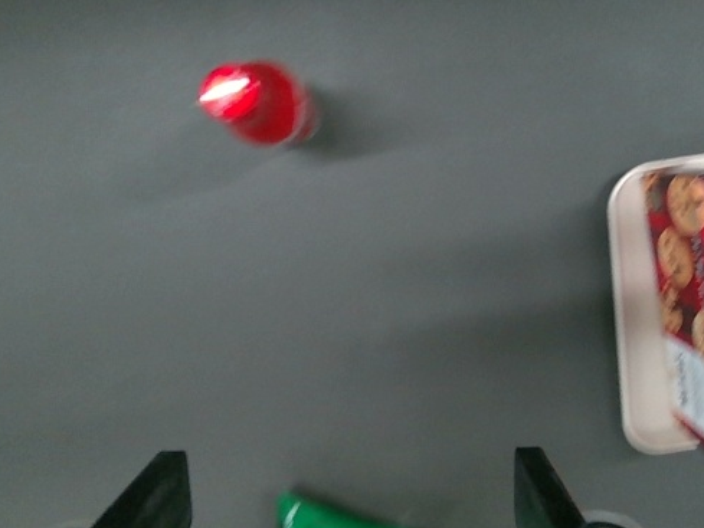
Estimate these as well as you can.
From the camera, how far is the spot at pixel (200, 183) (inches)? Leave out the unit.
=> 18.8
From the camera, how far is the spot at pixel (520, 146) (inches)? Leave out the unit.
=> 18.1
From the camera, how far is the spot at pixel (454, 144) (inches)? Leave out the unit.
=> 18.2
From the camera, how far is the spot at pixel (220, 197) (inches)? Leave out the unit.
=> 18.9
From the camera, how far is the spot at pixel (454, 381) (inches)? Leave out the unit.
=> 19.8
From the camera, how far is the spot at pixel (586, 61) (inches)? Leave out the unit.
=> 17.5
